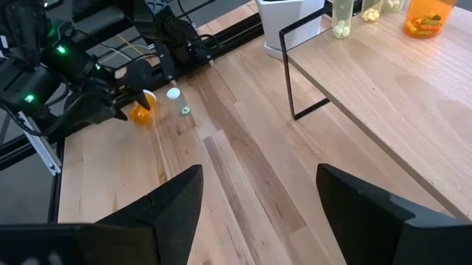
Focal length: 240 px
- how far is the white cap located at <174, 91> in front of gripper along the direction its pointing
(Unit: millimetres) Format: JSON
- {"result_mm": 381}
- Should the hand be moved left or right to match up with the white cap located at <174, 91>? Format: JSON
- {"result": "left"}
